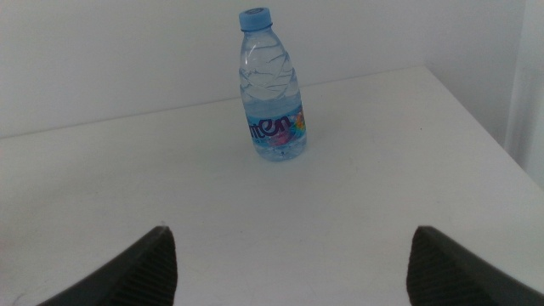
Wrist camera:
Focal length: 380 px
Distance between the spot at (332,99) and the spot at (174,177) please
(in centimetres) Roughly is fine. Number only. 26
Checking: how far is the spot at (542,127) from my camera right now? (in centimetres) Roughly is fine. Number only. 60
Measure how far the spot at (124,269) and the spot at (318,109) are from each other. (in centimetres) Roughly is fine. Number only. 49
